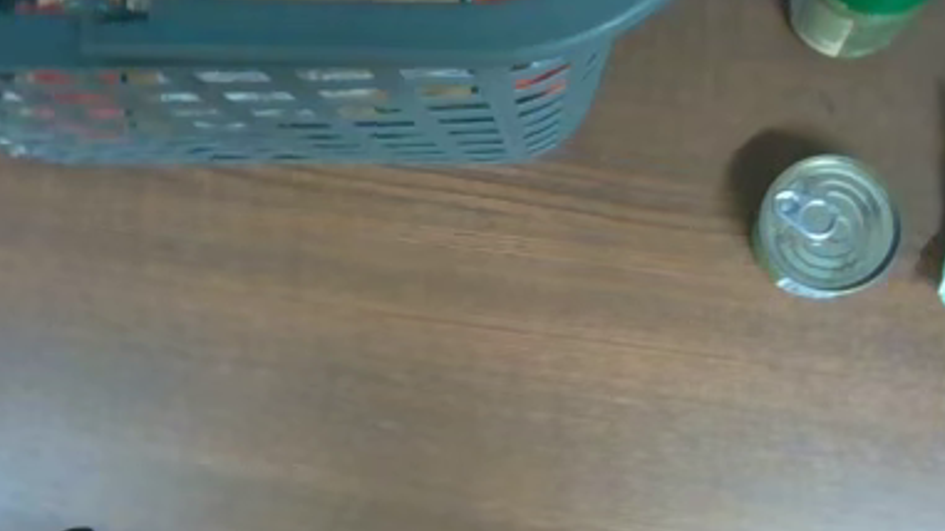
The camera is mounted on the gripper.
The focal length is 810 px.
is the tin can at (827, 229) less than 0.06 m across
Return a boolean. false
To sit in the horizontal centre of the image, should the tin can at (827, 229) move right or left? left
